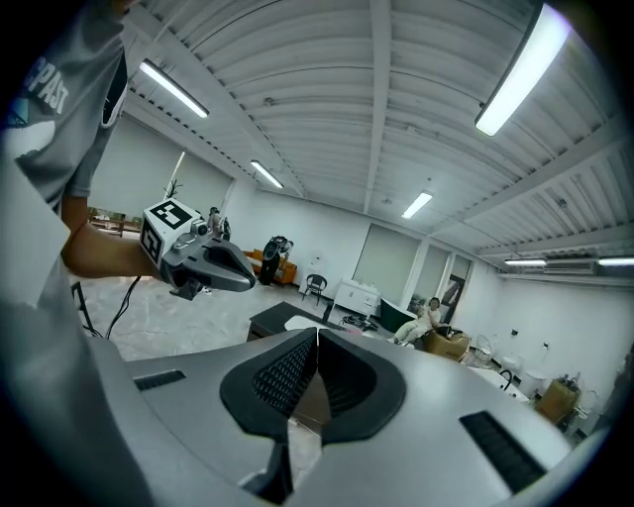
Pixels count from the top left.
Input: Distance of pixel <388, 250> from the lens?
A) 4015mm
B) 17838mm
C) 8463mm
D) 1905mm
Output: A
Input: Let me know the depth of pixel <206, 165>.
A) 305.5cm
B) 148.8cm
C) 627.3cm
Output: A
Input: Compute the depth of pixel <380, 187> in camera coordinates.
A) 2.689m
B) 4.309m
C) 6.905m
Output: A
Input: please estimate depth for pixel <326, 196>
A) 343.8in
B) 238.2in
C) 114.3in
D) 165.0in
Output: D
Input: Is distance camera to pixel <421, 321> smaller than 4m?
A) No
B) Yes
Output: B
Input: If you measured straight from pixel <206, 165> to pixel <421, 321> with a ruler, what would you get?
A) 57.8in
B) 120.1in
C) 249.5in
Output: C
